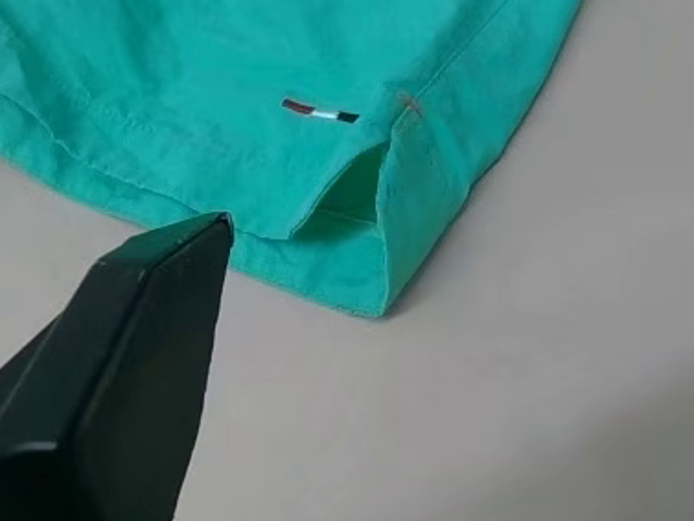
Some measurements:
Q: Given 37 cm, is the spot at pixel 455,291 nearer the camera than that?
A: yes
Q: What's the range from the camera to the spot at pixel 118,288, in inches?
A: about 2.9 in
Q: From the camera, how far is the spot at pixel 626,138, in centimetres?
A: about 19.7 cm
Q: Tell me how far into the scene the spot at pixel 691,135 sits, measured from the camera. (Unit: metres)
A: about 0.190 m
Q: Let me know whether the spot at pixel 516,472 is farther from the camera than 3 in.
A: yes
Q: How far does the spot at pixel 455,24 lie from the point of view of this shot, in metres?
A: about 0.221 m
